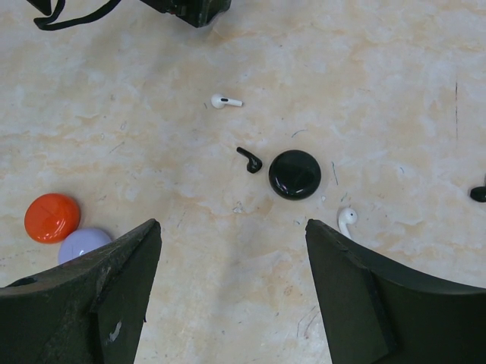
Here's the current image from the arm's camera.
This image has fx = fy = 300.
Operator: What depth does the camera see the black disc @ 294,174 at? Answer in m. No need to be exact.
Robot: ~0.28 m
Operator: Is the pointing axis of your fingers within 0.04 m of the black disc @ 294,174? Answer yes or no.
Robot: no
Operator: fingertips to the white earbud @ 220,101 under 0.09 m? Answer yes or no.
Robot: no
